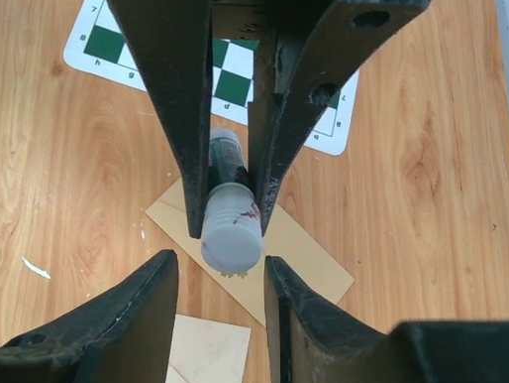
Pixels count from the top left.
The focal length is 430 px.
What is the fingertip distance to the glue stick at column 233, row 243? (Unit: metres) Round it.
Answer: Around 0.02 m
